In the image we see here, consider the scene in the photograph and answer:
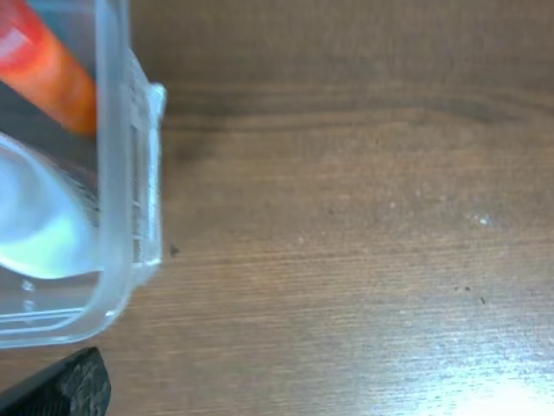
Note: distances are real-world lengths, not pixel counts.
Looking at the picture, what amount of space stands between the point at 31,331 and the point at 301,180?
15.0 centimetres

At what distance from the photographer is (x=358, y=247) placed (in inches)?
9.70

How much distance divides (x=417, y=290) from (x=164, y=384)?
5.81 inches

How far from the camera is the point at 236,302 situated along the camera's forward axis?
0.795 ft

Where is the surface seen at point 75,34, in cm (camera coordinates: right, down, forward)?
(-8.2, -7.1, 18.9)

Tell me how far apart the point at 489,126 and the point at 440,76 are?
4.2 cm

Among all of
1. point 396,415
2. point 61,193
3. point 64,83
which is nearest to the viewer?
point 61,193

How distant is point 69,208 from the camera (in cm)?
14.7

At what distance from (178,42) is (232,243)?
0.117 meters

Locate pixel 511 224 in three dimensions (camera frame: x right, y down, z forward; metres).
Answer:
(0.140, 0.010, 0.250)

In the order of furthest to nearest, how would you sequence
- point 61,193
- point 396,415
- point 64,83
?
1. point 396,415
2. point 64,83
3. point 61,193

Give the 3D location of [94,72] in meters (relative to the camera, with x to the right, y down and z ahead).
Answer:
(-0.086, -0.064, 0.216)

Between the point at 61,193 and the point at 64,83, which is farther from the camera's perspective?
the point at 64,83

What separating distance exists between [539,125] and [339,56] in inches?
5.12

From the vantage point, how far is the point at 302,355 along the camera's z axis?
0.240 metres

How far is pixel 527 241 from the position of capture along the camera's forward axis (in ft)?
0.817

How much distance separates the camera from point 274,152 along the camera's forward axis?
25.0cm

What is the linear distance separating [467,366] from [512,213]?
9.4 cm

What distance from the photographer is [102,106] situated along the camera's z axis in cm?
14.8

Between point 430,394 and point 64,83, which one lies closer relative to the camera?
point 64,83

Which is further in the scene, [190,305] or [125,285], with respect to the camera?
[190,305]

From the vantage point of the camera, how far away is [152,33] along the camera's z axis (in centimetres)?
25.5

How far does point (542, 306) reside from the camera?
246 mm
